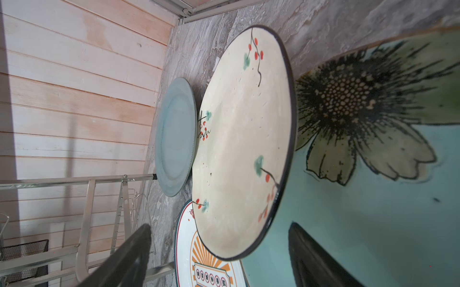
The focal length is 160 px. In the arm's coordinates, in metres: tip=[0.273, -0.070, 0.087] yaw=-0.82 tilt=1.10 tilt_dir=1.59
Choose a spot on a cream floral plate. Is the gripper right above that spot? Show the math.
Cream floral plate: pixel (248, 111)
Spot straight below the gripper: (217, 232)
Offset right in the image ≈ -0.016 m (as if seen from straight overhead; perspective puts the point's pixel right of the landing spot)
Offset up in the image ≈ 0.083 m
Image right, in the arm's axes = (cos(yaw), sin(yaw)) = (cos(-0.82), sin(-0.82)) = (0.682, -0.731)
Image up, in the arm's axes = (-sin(yaw), cos(yaw)) = (0.731, 0.682)
Move = offset right × image right + offset up × image up = -0.016 × (0.682, -0.731) + 0.083 × (0.731, 0.682) = (0.050, 0.068) m
New position = tip + move = (0.273, -0.070) + (0.050, 0.068) = (0.323, -0.002) m
Length of the move = √(0.050² + 0.068²) = 0.084 m
Lined up (within 0.02 m)? 0.084 ≥ 0.02, so no
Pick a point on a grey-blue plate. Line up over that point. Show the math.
Grey-blue plate: pixel (176, 129)
Spot straight below the gripper: (217, 232)
Offset right in the image ≈ -0.242 m
Offset up in the image ≈ 0.113 m
Image right, in the arm's axes = (cos(yaw), sin(yaw)) = (cos(-0.82), sin(-0.82)) = (0.682, -0.731)
Image up, in the arm's axes = (-sin(yaw), cos(yaw)) = (0.731, 0.682)
Move = offset right × image right + offset up × image up = -0.242 × (0.682, -0.731) + 0.113 × (0.731, 0.682) = (-0.082, 0.254) m
New position = tip + move = (0.273, -0.070) + (-0.082, 0.254) = (0.191, 0.184) m
Length of the move = √((-0.082)² + 0.254²) = 0.267 m
Lined up to begin with (within 0.02 m)? 0.267 ≥ 0.02, so no
